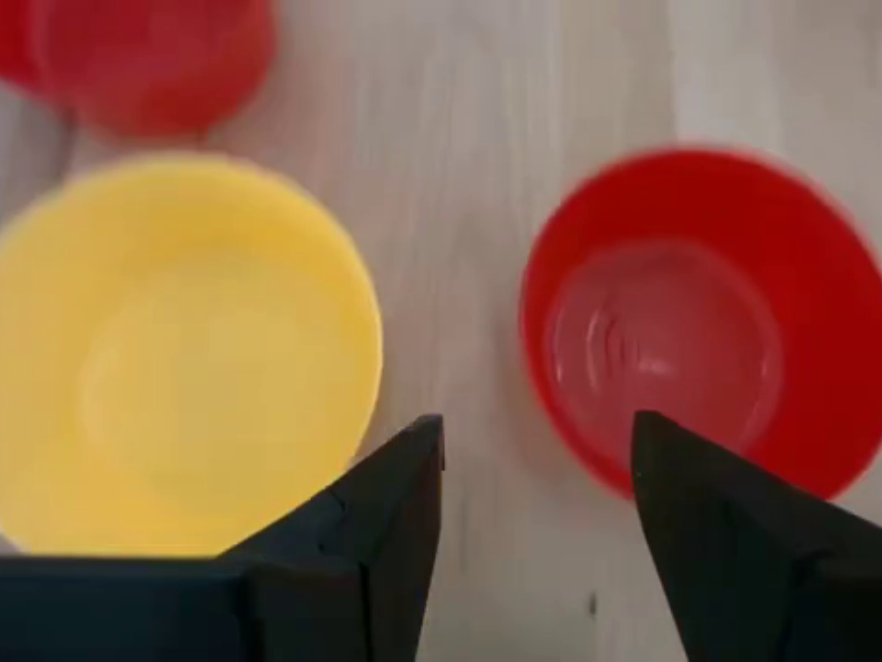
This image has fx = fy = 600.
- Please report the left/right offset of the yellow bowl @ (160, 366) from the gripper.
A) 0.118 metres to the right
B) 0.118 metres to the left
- B
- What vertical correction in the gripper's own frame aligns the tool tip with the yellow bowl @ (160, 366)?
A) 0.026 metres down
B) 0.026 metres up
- A
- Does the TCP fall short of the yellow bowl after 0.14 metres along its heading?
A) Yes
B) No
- B
